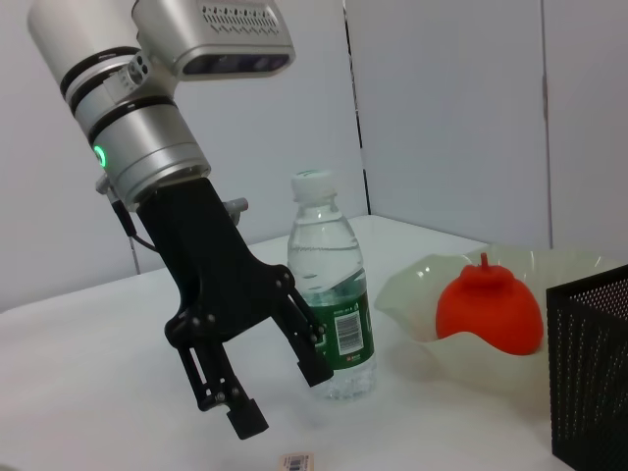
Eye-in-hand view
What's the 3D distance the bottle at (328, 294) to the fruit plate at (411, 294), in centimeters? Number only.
13.6
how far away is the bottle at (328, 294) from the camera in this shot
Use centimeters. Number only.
43.9
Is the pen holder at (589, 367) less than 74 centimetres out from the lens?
yes
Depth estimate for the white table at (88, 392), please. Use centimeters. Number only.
53.8
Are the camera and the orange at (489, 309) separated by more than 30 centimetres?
yes
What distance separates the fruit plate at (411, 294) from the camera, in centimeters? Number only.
55.0
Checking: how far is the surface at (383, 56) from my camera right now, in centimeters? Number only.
89.0
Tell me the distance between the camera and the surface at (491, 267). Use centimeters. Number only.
50.0
